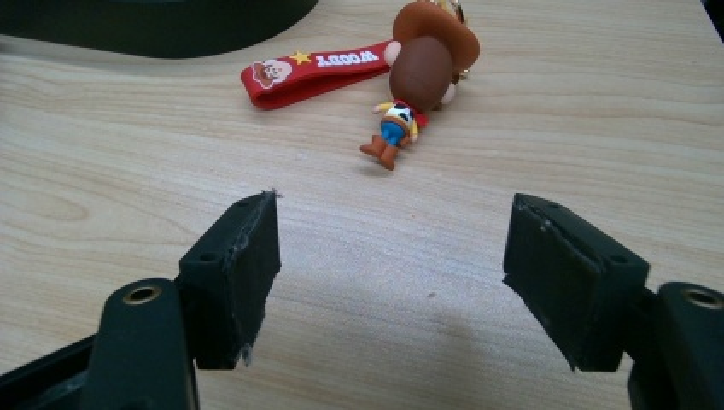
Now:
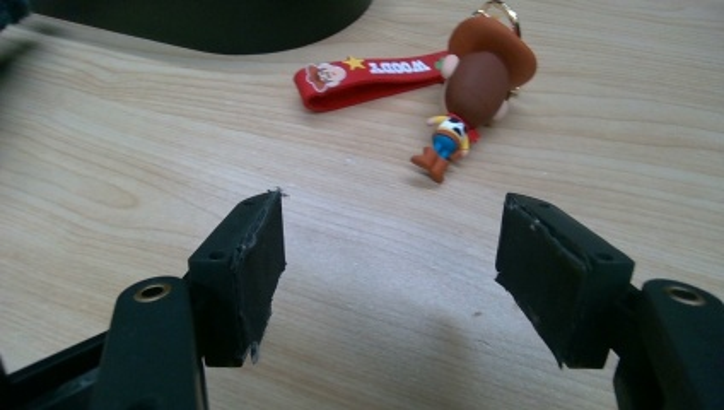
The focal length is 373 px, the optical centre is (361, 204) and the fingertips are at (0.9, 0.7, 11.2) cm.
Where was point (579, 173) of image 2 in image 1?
[529, 149]
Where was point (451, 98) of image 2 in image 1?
[396, 84]
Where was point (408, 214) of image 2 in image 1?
[361, 203]
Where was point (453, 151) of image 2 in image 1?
[401, 137]
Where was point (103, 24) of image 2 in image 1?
[45, 37]
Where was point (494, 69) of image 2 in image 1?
[436, 53]
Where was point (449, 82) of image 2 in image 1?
[393, 69]
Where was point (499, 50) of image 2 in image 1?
[440, 34]
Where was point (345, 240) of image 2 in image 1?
[299, 233]
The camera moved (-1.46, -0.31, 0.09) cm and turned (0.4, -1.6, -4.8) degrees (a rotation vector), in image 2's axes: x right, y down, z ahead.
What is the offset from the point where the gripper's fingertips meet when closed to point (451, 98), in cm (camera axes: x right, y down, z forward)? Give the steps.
In image 1: (396, 84)
Lens distortion: small
Without the rotation = (396, 84) rotated by (-0.4, 1.6, 4.8) degrees = (416, 90)
Parallax in x = 416 − 451 = -35 px
Pixels from centre = 416 − 361 = 55 px
Depth = (focal length × move right − pixels from centre × move ahead) ÷ parallax = (373 × (-1.46) − 55 × 0.09) ÷ (-35) = (-544.58 − 4.95) ÷ (-35) = -549.53 ÷ (-35) = 15.7 cm
Right of the camera = (x − centre x) × depth ÷ focal length = (451 − 361) × 15.7 ÷ 373 = 3.8 cm
Down from the camera = (y − centre y) × depth ÷ focal length = (98 − 204) × 15.7 ÷ 373 = -4.5 cm
From the fingertips = (right, down, depth) − fingertips = (3.8, -4.5, 15.7) − (0.9, 0.7, 11.2) = (2.9, -5.2, 4.5) cm
Between the fingers? no
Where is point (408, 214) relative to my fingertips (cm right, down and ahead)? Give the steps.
In image 1: (361, 203)
Lens distortion: small
Without the rotation = (361, 203) rotated by (-0.4, 1.6, 4.8) degrees = (371, 206)
Parallax in x = 371 − 408 = -37 px
Pixels from centre = 371 − 361 = 10 px
Depth = (focal length × move right − pixels from centre × move ahead) ÷ parallax = (373 × (-1.46) − 10 × 0.09) ÷ (-37) = (-544.58 − 0.9) ÷ (-37) = -545.48 ÷ (-37) = 14.7 cm
Right of the camera = (x − centre x) × depth ÷ focal length = (408 − 361) × 14.7 ÷ 373 = 1.9 cm
Down from the camera = (y − centre y) × depth ÷ focal length = (214 − 204) × 14.7 ÷ 373 = 0.4 cm
From the fingertips = (right, down, depth) − fingertips = (1.9, 0.4, 14.7) − (0.9, 0.7, 11.2) = (1.0, -0.3, 3.5) cm
Between the fingers? no
